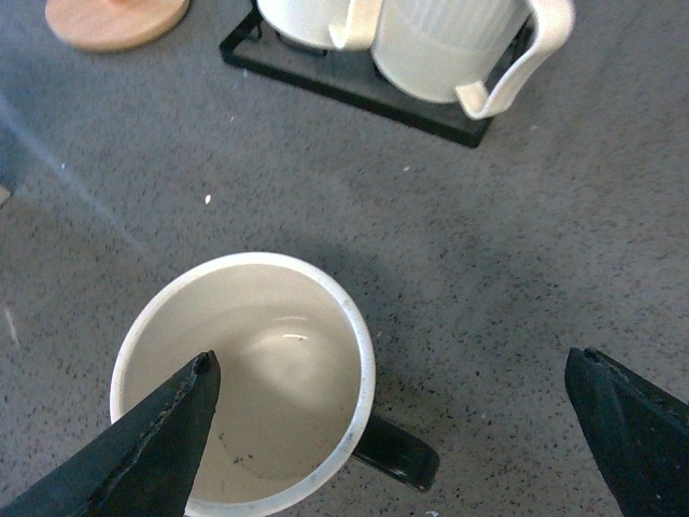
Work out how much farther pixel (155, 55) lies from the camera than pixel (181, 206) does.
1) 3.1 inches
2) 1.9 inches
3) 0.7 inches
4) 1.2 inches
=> 1
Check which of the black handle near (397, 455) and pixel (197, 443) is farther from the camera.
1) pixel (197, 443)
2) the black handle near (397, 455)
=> 2
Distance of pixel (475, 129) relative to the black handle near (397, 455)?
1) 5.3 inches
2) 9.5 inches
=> 2
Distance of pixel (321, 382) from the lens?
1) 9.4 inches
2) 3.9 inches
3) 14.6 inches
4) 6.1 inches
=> 1
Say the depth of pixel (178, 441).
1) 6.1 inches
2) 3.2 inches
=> 2
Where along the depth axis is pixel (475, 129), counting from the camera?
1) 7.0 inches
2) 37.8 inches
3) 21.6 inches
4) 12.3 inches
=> 4
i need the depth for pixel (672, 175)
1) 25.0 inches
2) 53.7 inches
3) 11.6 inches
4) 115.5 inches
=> 3
